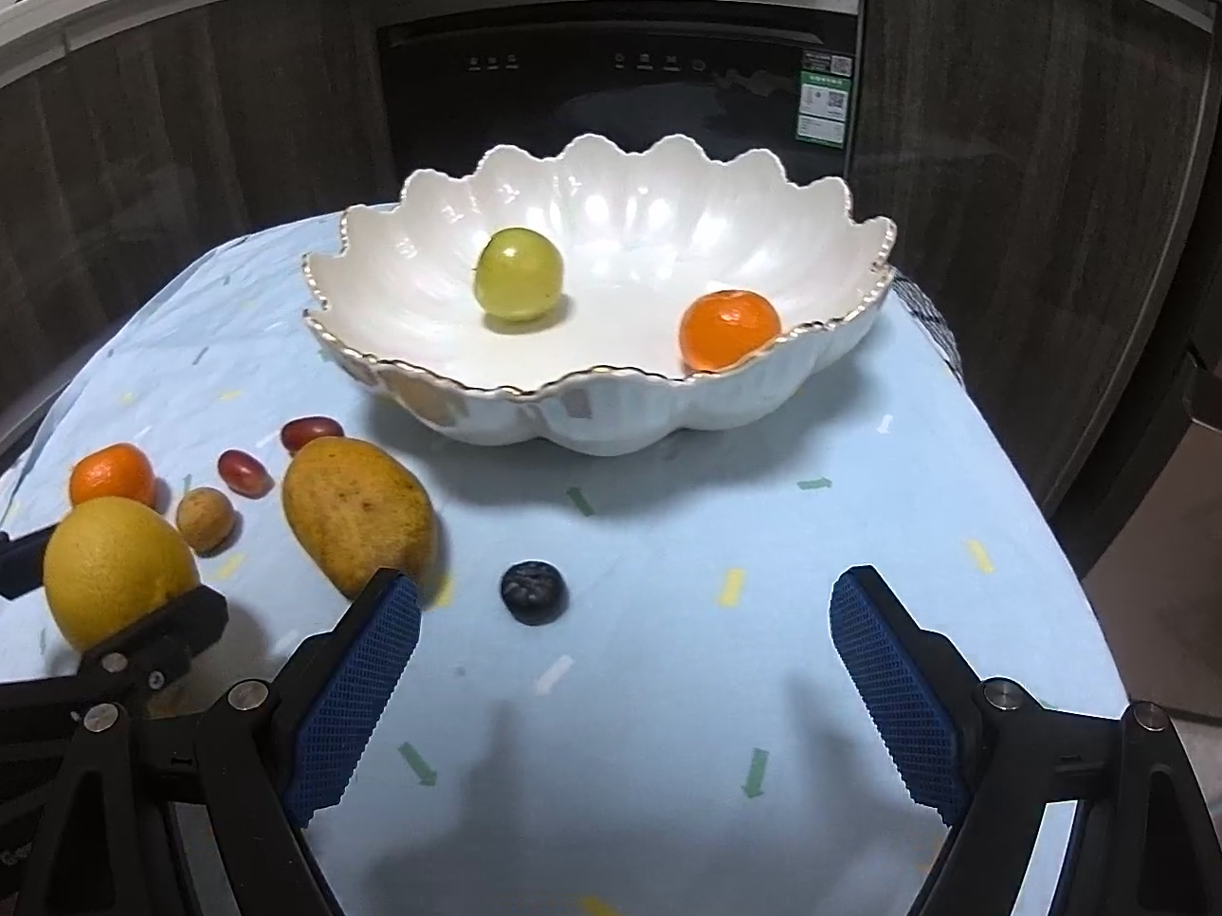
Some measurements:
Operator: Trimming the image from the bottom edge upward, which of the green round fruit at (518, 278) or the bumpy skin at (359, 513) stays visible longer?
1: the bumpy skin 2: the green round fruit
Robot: 2
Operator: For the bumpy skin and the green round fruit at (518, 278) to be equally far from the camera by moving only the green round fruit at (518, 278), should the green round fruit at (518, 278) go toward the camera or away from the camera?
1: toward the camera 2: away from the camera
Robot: 1
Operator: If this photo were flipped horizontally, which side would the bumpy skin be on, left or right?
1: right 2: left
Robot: 1
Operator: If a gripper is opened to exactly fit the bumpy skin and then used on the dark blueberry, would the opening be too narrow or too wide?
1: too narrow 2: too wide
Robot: 2
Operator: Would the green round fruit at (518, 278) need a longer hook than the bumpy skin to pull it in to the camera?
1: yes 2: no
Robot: 1
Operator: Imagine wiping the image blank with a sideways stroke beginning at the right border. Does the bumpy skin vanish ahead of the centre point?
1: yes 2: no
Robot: 2
